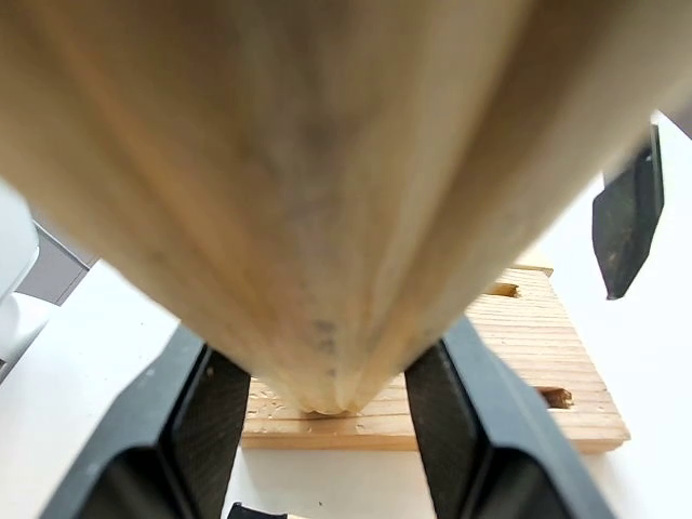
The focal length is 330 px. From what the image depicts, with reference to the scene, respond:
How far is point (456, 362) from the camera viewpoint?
6.3 cm

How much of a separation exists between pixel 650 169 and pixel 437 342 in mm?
136

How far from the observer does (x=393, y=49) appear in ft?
0.112

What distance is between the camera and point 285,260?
0.164 ft

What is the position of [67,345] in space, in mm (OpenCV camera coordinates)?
(-167, 41, 203)

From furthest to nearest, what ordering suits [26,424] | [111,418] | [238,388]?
[26,424]
[238,388]
[111,418]

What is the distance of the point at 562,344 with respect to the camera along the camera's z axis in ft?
0.561

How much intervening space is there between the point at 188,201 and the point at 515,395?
62mm

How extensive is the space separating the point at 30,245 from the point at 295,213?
0.794 ft

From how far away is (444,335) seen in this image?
0.226 ft

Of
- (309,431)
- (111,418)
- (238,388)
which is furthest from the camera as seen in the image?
(309,431)

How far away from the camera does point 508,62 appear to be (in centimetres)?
3.6

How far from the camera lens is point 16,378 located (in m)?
0.188

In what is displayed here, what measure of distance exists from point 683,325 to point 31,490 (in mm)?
425

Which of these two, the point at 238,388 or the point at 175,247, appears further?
the point at 238,388

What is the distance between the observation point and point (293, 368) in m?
0.072

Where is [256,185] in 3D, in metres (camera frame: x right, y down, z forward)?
(-0.010, -0.012, 0.042)

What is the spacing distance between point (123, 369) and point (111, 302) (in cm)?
5.3

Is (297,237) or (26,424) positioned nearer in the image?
(297,237)

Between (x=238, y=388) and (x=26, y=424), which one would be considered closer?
(x=238, y=388)

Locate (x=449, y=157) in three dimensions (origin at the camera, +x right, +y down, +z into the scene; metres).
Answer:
(0.014, -0.015, 0.042)

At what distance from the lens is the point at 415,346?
2.77 inches

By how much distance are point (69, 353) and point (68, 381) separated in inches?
0.74
